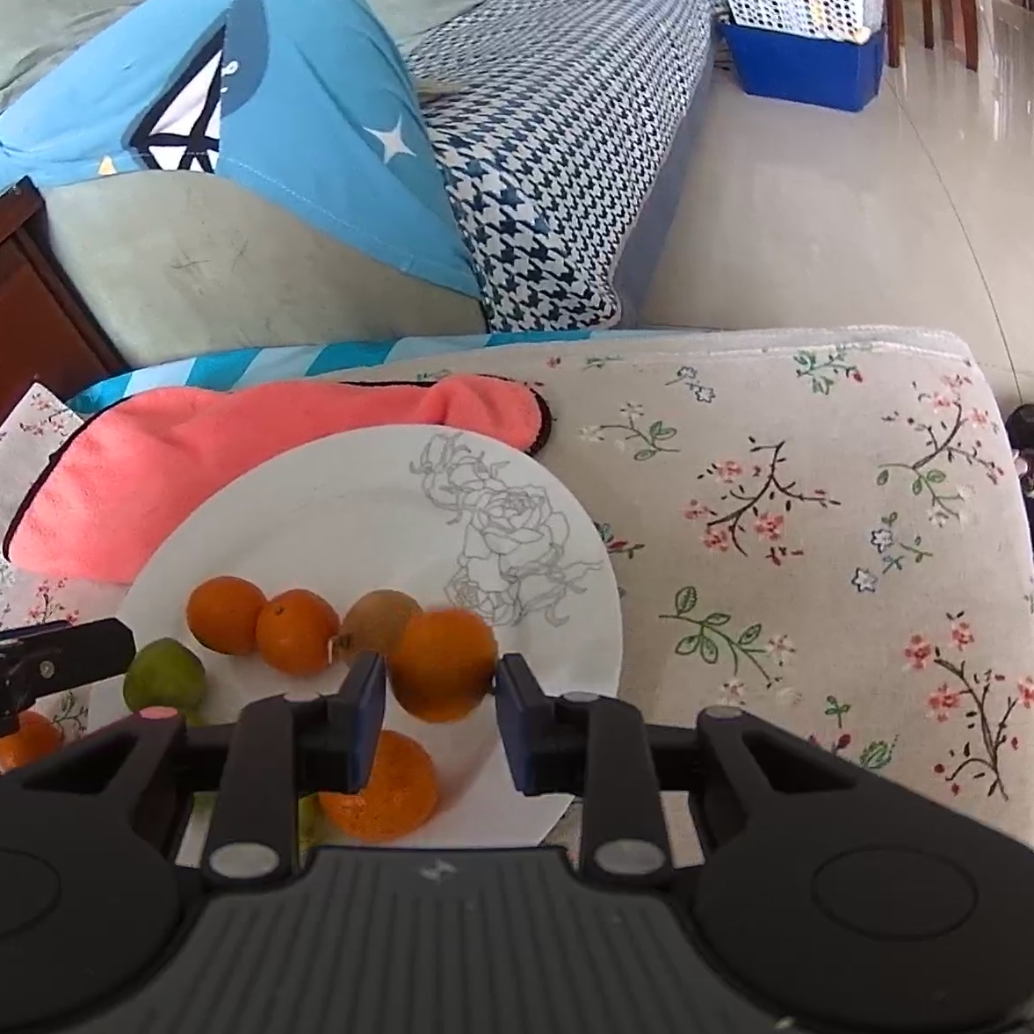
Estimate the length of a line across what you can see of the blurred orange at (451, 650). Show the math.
Actual size: about 2.6 cm
Opposite edges: (414, 715), (473, 613)
Apparent size = sqrt((473 - 414)^2 + (715 - 613)^2) = 118 px
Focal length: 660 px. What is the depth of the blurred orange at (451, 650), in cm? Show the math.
Distance = focal length * actual size / apparent size = 660 * 2.6 / 118 = 14.5 cm
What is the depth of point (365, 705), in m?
0.107
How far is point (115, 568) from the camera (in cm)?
29.7
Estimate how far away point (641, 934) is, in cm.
4.5
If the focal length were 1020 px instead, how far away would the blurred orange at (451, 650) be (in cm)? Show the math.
Distance = focal length * actual size / apparent size = 1020 * 2.6 / 118 = 22.5 cm
